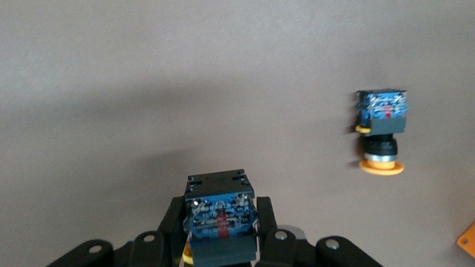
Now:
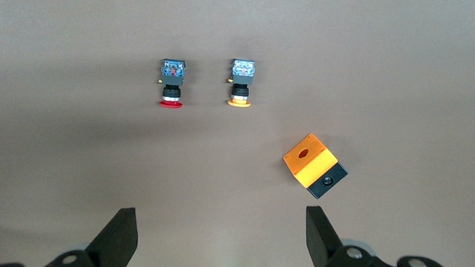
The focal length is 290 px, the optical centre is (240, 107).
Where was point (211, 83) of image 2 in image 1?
[324, 138]
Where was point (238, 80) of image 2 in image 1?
[380, 129]
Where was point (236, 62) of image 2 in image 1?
[373, 97]
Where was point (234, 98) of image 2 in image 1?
[371, 159]
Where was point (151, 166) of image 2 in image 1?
out of view
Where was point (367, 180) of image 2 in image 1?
out of view
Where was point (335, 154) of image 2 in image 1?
out of view
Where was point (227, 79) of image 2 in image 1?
[354, 127]
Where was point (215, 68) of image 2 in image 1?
[329, 112]
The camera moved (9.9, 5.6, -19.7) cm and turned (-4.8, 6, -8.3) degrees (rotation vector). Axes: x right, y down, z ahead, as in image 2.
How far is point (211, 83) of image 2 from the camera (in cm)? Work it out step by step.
Match in image 1: (324, 138)
Lens distortion: small
Corrected for the turn = (324, 138) rotated by (4.8, -6, 8.3) degrees = (288, 122)
Disparity in x = 288 - 211 = 77 px
Pixels from centre = 288 - 240 = 48 px
Depth = (focal length * move right - pixels from centre * move ahead) / disparity = (290 * 9.9 - 48 * (-19.7)) / 77 = (2871 - (-945.6)) / 77 = 3816.6 / 77 = 49.6 cm
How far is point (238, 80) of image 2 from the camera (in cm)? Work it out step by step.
Match in image 1: (380, 129)
Lens distortion: small
Corrected for the turn = (380, 129) rotated by (4.8, -6, 8.3) degrees = (341, 121)
Disparity in x = 341 - 238 = 103 px
Pixels from centre = 341 - 240 = 101 px
Depth = (focal length * move right - pixels from centre * move ahead) / disparity = (290 * 9.9 - 101 * (-19.7)) / 103 = (2871 - (-1989.7)) / 103 = 4860.7 / 103 = 47.2 cm
